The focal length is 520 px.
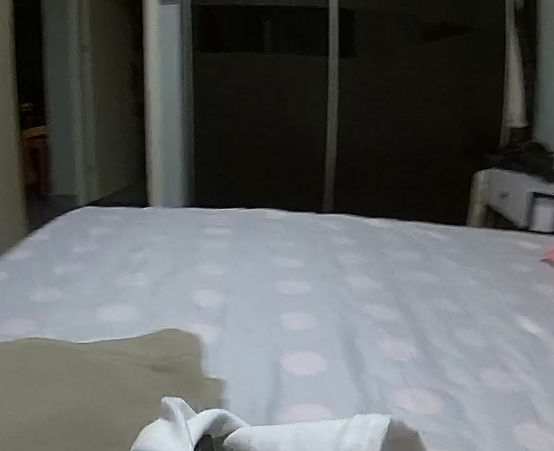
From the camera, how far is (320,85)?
2.40 m

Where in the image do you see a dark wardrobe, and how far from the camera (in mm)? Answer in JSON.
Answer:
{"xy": [336, 31], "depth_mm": 2336}

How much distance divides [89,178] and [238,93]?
159.9 centimetres

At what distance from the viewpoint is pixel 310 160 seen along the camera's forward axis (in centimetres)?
249.1

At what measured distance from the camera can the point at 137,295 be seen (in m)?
0.98

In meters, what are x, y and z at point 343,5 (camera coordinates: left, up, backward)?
(-0.336, 1.034, -2.300)

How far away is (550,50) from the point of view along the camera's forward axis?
89.78 inches

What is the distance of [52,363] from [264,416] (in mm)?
273

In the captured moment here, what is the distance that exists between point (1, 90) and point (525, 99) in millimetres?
2501

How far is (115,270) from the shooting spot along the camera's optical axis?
1.10m

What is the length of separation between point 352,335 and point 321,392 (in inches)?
7.70

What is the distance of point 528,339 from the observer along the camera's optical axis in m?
0.91

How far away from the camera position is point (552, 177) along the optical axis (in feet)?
6.81

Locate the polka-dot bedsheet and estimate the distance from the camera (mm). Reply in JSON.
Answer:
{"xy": [323, 289], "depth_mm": 1060}

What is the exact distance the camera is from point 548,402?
70.7 cm

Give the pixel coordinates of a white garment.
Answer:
(315, 437)

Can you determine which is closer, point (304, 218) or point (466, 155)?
point (304, 218)

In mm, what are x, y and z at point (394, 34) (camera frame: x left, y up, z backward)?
(-573, 909, -2327)

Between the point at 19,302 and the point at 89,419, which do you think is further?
the point at 19,302

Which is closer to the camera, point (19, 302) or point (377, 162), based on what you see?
point (19, 302)
